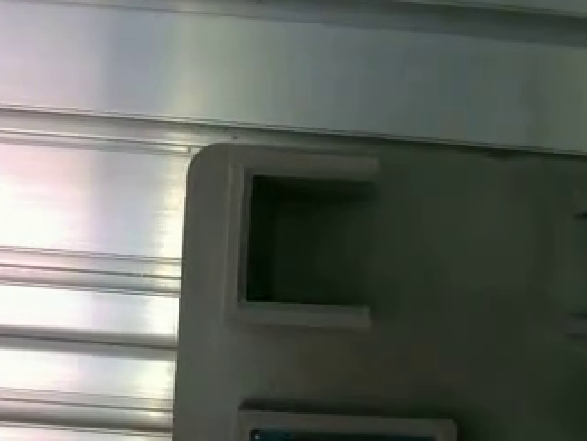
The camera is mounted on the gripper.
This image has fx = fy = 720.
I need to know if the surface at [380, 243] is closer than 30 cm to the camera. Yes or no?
yes
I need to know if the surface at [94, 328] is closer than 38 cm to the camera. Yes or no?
yes
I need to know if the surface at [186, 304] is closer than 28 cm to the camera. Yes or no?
yes
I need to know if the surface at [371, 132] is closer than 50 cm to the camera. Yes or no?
yes
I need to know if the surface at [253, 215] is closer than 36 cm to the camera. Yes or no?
yes
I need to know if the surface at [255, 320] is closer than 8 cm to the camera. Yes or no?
no
